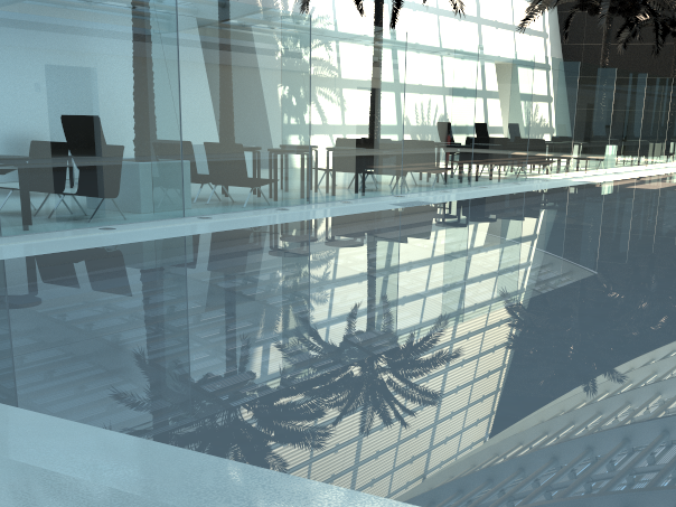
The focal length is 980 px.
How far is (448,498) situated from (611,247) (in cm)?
826

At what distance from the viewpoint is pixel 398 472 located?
3.88 m

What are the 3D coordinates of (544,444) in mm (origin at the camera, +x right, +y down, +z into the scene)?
(924, 844, 4261)

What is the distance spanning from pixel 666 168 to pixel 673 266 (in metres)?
22.1

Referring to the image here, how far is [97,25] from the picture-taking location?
11574 mm

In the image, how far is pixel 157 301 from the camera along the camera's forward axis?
7.47 m

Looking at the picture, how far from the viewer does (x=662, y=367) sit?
5728 mm

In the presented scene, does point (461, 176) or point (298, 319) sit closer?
point (298, 319)

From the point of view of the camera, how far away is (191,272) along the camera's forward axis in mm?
8873

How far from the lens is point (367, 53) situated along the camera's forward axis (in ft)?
53.6

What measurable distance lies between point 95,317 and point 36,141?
462cm

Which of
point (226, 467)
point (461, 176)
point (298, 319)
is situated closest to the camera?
point (226, 467)

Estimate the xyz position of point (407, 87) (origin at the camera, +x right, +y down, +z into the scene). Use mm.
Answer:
(1211, -2761, 17523)

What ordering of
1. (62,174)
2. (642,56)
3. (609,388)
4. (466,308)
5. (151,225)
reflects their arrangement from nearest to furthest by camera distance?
1. (609,388)
2. (466,308)
3. (62,174)
4. (151,225)
5. (642,56)

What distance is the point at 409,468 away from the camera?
394 cm

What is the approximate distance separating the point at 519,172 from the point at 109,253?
45.2ft

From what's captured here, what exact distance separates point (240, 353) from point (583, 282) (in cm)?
406

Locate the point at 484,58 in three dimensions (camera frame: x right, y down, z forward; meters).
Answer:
(2.85, -3.70, 19.94)

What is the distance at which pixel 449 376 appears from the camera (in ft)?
17.8

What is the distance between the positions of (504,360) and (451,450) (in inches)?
68.5

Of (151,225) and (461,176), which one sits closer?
(151,225)

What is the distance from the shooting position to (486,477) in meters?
3.84

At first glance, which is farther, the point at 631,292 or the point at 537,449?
the point at 631,292
